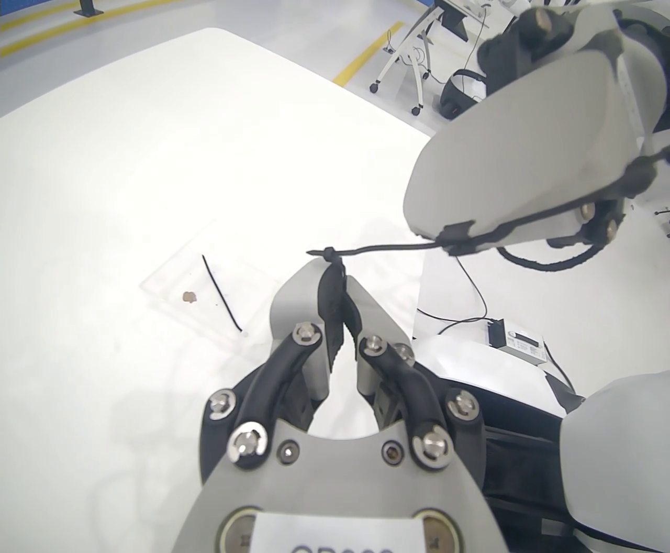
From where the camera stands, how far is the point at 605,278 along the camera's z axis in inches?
71.20

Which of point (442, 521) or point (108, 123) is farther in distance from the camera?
point (108, 123)

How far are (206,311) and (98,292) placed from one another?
9.6cm

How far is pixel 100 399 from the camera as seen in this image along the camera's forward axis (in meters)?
0.184

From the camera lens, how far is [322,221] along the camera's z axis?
34.9cm

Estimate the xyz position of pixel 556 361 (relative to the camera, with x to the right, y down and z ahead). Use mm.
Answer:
(1129, 449, 1257)

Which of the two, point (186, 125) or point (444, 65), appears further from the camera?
point (444, 65)

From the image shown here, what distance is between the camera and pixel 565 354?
1.299m

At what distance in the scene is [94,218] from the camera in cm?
24.7

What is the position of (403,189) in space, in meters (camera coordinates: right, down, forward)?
(0.112, -0.155, 0.445)

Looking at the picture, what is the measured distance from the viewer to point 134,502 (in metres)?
0.162

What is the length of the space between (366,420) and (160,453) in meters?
0.173

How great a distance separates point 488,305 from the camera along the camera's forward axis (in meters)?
1.308

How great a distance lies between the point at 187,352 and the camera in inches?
8.72

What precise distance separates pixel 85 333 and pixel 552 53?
33.6 cm

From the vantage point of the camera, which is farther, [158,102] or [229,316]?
[158,102]

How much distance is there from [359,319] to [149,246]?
262 mm

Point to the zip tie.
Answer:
[391, 247]
